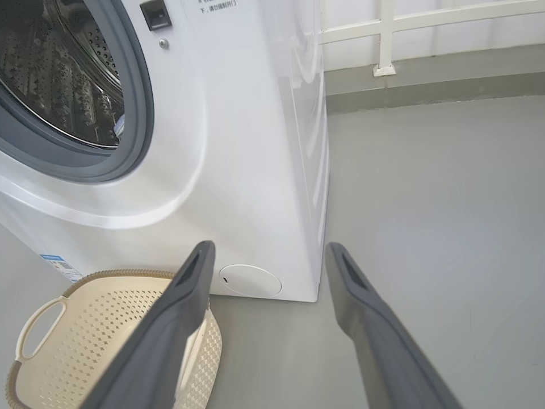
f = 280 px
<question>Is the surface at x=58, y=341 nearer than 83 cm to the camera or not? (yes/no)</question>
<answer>yes</answer>
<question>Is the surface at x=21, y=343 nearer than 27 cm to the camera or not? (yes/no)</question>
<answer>no</answer>
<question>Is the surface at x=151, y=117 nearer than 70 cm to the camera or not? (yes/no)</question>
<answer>yes</answer>
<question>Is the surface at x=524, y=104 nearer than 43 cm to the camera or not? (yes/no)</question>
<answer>no</answer>
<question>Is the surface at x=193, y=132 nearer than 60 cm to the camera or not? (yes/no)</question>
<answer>yes</answer>
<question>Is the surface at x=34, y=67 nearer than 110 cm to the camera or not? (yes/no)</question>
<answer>yes</answer>
